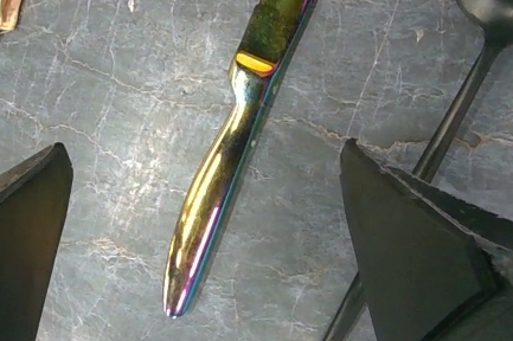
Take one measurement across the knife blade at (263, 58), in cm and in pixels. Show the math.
Actual size ≈ 2.0 cm
Edge pixels: (239, 48), (285, 67)
Size in pixels = √((285 − 239)² + (67 − 48)²) = 50 px
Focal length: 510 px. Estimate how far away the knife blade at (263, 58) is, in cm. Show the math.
Distance from the camera = focal length × actual size ÷ size in pixels = 510 × 2.0 ÷ 50 = 20.4 cm
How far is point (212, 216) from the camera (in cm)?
21.0
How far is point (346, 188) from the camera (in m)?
0.145
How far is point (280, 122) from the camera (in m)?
0.205
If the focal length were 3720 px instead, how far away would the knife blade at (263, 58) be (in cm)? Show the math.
Distance from the camera = focal length × actual size ÷ size in pixels = 3720 × 2.0 ÷ 50 = 148.8 cm
